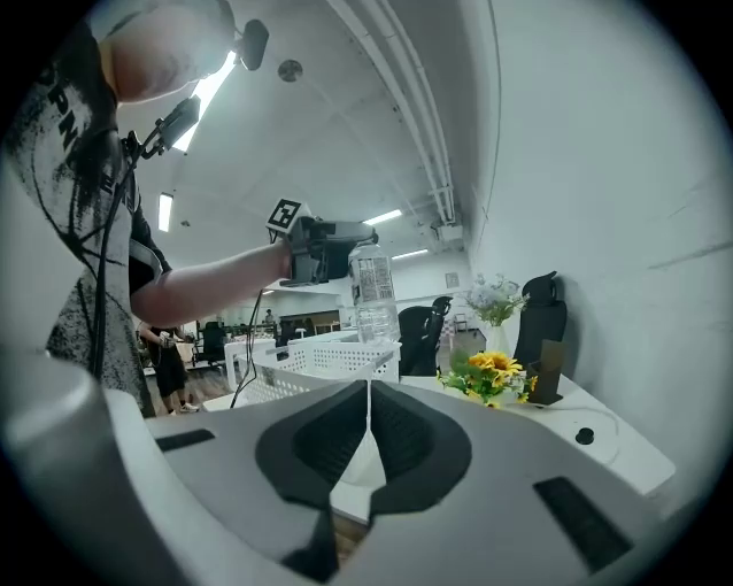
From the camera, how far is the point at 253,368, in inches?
12.5 inches

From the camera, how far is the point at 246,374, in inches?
13.3 inches

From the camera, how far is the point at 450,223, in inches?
147.0 inches

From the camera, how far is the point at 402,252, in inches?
237.0 inches

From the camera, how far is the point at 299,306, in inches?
230.7 inches

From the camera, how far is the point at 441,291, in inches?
236.7 inches

